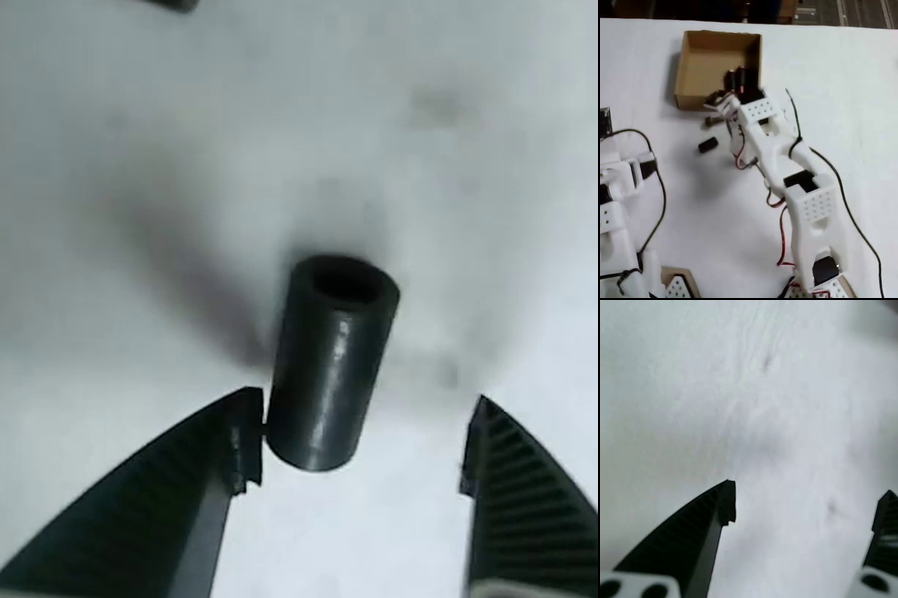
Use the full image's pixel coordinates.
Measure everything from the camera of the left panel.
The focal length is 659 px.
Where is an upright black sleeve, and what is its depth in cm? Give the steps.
Pixel: (330, 363)
Endpoints: (296, 466), (353, 257)
Apparent span = √((353 − 296)² + (466 − 257)²) = 217 px
Physical span ≈ 4.6 cm
Distance from the camera = focal length × physical span / apparent span = 659 × 4.6 / 217 = 14.0 cm
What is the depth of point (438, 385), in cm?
15.0
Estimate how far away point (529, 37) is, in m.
0.108
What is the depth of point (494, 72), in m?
0.111
